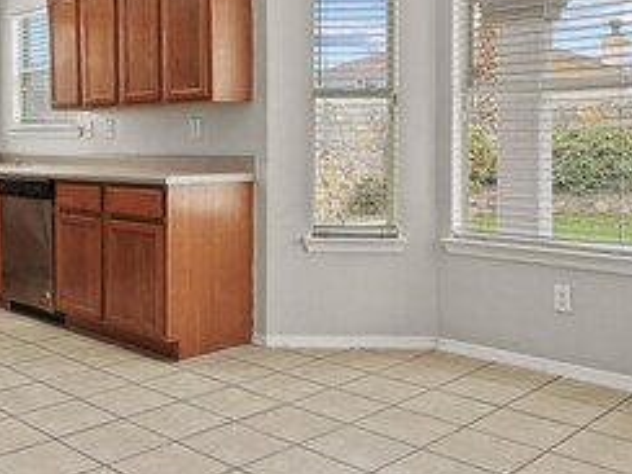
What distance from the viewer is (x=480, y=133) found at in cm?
443

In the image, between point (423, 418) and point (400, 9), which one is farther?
point (400, 9)

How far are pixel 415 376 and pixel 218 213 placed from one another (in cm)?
129

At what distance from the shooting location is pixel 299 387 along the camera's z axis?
13.0 feet

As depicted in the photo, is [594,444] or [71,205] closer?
[594,444]

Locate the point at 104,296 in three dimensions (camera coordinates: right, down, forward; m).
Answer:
(-1.20, 0.33, 4.61)

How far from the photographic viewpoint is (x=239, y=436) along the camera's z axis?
10.8 ft

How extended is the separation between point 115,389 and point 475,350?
74.3 inches

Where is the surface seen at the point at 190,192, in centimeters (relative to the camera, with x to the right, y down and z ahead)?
(-67, -23, 432)

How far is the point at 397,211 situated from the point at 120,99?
180 cm

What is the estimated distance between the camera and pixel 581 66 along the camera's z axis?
4070mm

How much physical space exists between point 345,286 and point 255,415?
4.20 ft

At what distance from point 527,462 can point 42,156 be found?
4323 mm

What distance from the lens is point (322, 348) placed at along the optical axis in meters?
4.64

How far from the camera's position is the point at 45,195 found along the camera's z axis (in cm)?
499

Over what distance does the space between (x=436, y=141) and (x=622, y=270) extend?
1.09 m

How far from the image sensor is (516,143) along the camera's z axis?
4.31m

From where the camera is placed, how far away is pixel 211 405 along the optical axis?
11.9 feet

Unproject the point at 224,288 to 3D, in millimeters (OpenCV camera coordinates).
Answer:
(-514, 273, 4550)

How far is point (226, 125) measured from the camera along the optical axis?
15.7ft

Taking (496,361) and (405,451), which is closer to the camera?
(405,451)
